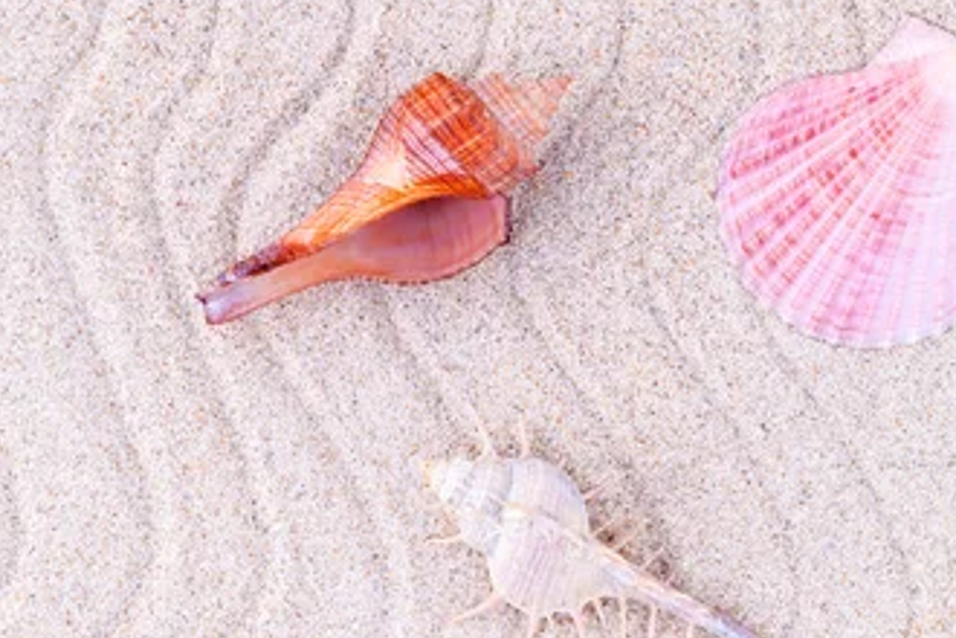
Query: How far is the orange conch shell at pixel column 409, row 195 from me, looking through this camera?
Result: 69.1 cm
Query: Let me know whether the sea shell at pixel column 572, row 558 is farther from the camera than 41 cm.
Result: yes
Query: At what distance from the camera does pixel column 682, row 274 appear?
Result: 72.7 cm
